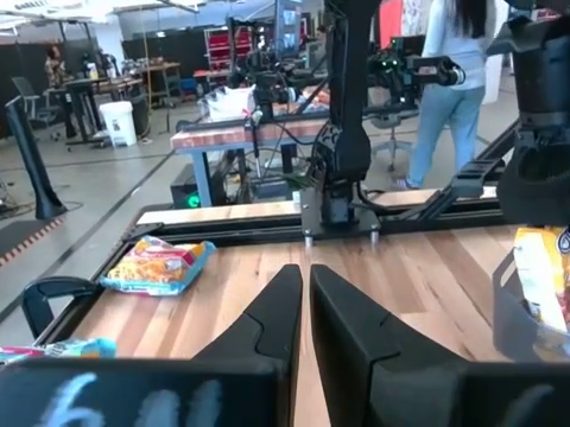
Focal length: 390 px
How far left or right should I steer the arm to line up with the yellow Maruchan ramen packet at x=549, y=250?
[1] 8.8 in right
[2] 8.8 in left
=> 1
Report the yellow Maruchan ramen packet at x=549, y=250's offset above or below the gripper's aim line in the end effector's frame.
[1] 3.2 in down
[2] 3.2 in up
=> 1
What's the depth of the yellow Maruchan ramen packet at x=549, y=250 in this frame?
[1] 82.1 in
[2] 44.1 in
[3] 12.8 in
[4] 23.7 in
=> 3
